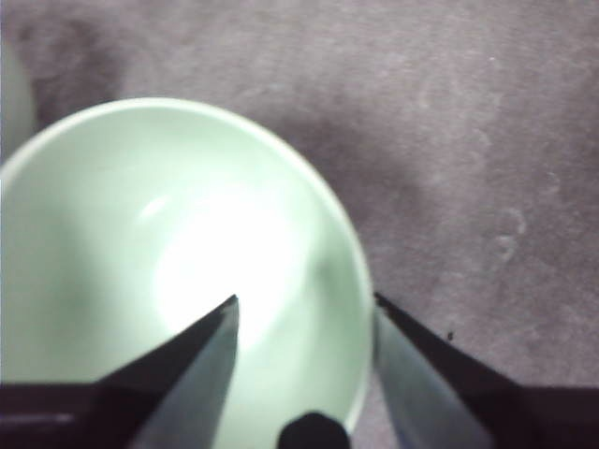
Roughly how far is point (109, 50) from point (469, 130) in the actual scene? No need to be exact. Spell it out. Twenty centimetres
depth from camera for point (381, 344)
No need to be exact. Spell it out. Twelve centimetres
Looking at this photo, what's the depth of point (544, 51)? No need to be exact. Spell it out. Nineteen centimetres
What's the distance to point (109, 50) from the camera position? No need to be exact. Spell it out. Twenty-four centimetres
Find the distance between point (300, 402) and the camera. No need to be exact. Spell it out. Fifteen centimetres
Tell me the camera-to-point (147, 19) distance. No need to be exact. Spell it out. Twenty-four centimetres
